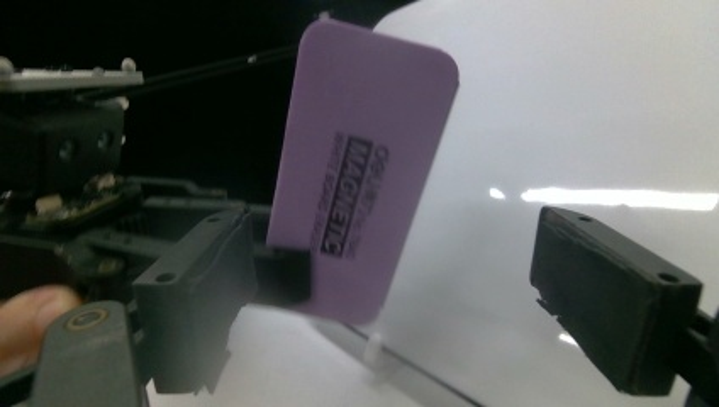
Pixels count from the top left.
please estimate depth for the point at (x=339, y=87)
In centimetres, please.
Along the camera's viewing axis, the point at (x=339, y=87) is 11.6 cm out.
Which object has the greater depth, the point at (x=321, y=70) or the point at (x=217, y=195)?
Comparing how far the point at (x=321, y=70) and the point at (x=217, y=195) are from the camera, the farther is the point at (x=217, y=195).
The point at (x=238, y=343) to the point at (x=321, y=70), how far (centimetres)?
Measured in 3D, the distance from the point at (x=238, y=343) to the point at (x=321, y=70) is 32.4 cm.
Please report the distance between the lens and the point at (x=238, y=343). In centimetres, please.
Seen from the camera, the point at (x=238, y=343) lies at a depth of 36.2 cm.
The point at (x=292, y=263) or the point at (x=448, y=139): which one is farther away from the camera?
Between the point at (x=448, y=139) and the point at (x=292, y=263), the one that lies farther from the camera is the point at (x=448, y=139).
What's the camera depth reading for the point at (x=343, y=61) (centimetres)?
The point at (x=343, y=61) is at a depth of 11.3 cm.
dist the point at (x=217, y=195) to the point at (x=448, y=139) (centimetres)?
The distance separating the point at (x=217, y=195) and the point at (x=448, y=139) is roughly 16.1 cm.
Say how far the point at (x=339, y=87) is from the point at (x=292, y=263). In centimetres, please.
Measured in 3D, the distance from the point at (x=339, y=87) to the point at (x=292, y=263) is 6.3 cm.
